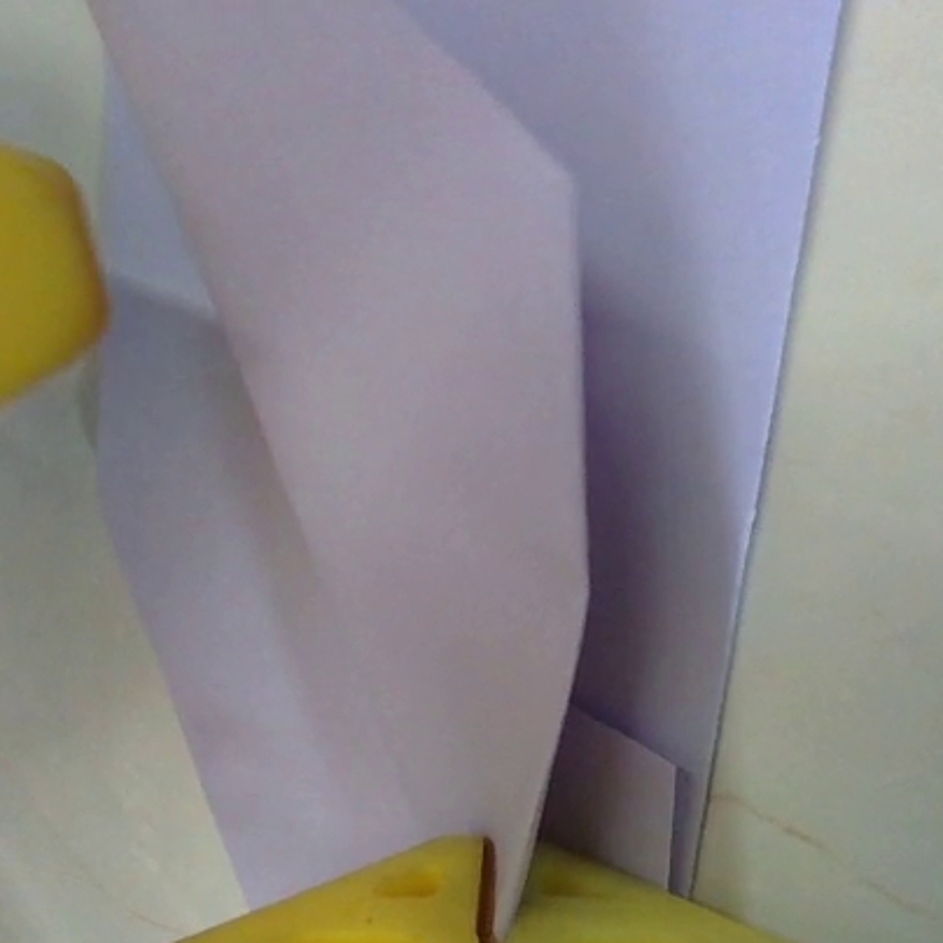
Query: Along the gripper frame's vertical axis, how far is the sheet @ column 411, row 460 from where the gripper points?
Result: 4.0 centimetres up
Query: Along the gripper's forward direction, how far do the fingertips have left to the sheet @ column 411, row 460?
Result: 1.5 centimetres
